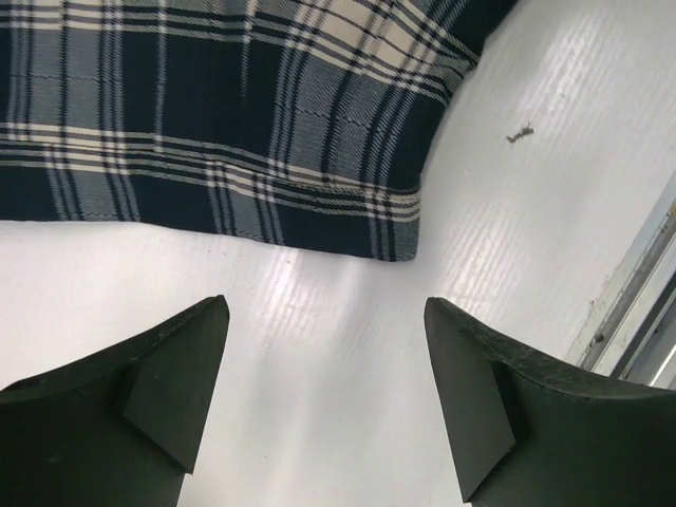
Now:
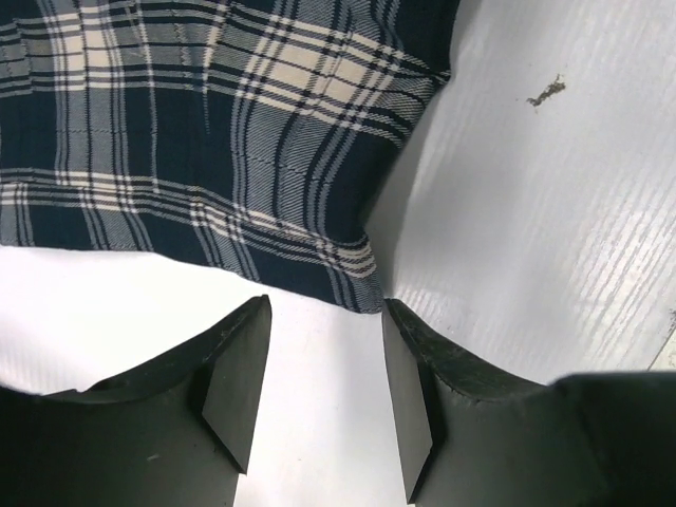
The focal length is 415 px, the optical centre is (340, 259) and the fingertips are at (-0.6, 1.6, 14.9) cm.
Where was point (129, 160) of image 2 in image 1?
[123, 113]
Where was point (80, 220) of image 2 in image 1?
[43, 183]
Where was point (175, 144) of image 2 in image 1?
[191, 97]
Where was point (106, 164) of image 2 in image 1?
[88, 117]
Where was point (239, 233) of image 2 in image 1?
[269, 192]
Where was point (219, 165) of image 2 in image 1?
[252, 119]
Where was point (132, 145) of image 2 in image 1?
[129, 96]
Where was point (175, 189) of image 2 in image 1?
[186, 147]
